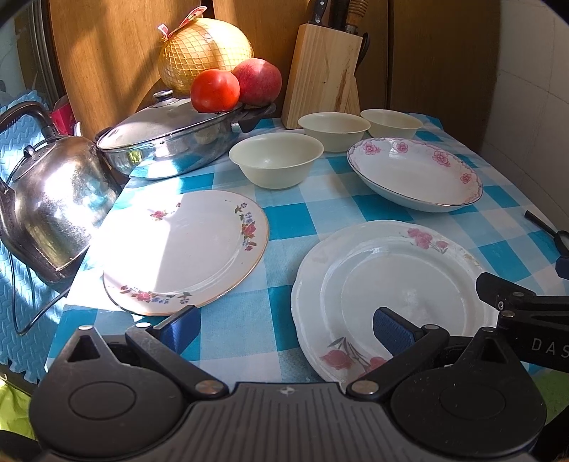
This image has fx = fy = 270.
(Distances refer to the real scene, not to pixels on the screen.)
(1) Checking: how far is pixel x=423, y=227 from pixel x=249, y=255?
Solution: Straight line: 0.168 m.
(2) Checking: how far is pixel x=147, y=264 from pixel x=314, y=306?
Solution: Straight line: 0.172 m.
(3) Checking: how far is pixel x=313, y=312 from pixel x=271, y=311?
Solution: Straight line: 0.037 m.
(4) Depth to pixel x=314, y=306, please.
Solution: Approximately 0.183 m.
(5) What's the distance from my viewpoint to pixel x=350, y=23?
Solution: Looks like 0.345 m.
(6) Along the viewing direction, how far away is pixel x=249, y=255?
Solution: I'd estimate 0.225 m.
